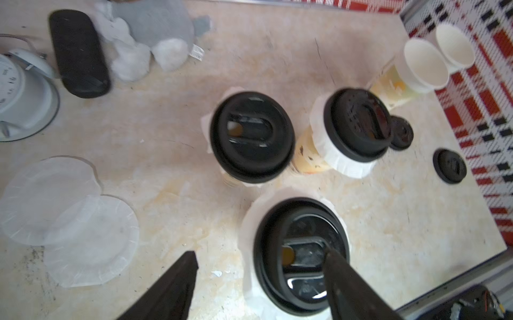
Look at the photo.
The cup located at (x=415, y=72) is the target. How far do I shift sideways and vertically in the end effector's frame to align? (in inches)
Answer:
Move 9.7in to the right and 2.9in up.
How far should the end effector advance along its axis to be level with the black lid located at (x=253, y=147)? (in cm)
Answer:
Estimated 8.8cm.
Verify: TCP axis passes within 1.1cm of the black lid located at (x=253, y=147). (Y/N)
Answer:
N
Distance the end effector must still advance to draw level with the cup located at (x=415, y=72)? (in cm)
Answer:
24.6cm or so.
